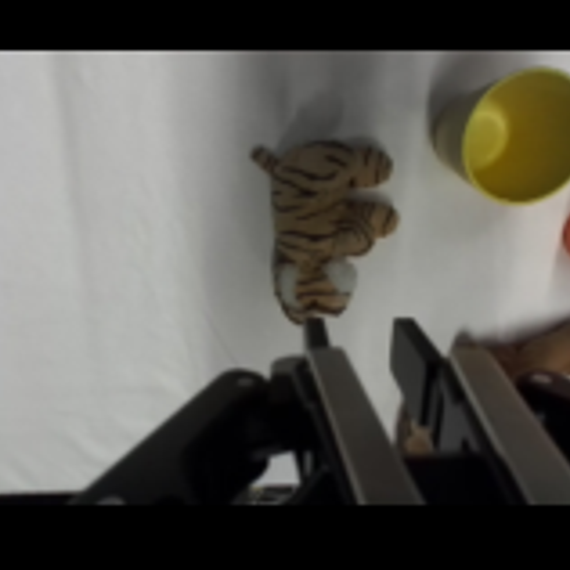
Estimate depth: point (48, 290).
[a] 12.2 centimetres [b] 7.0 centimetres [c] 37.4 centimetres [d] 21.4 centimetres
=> c
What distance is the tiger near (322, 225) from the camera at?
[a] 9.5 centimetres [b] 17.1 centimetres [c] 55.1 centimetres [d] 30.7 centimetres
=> d
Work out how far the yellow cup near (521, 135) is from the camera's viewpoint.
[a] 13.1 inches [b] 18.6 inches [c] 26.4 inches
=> a
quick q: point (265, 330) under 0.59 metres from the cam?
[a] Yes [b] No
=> a
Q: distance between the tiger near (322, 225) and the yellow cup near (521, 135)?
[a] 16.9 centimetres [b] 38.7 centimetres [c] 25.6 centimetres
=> a
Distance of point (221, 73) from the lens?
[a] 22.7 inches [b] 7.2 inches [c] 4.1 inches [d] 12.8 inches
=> d
